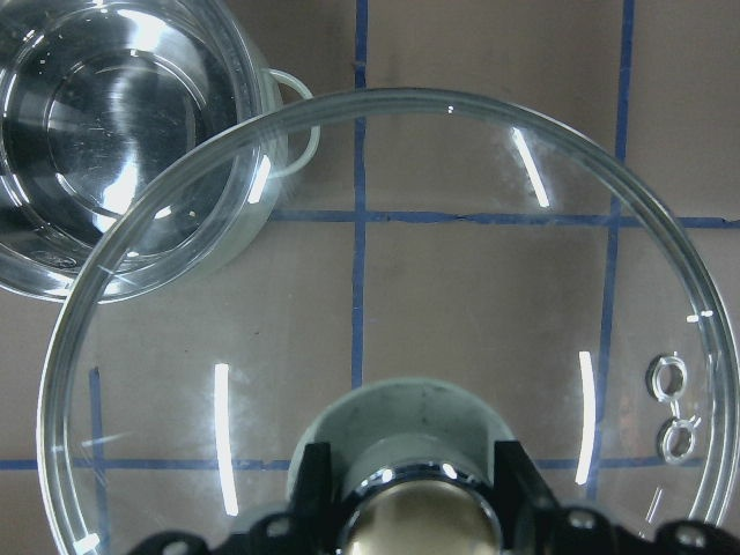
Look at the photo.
Q1. For this photo, is the spot at (x=35, y=58) or the spot at (x=274, y=367) closer to the camera?
A) the spot at (x=35, y=58)
B) the spot at (x=274, y=367)
A1. A

Q2. Give me the depth of the spot at (x=163, y=137).
A) 17.1 in
B) 25.3 in
A2. A

Q3. Of the spot at (x=180, y=520) and the spot at (x=495, y=109), which lies nearer to the camera?
A) the spot at (x=180, y=520)
B) the spot at (x=495, y=109)
A3. B

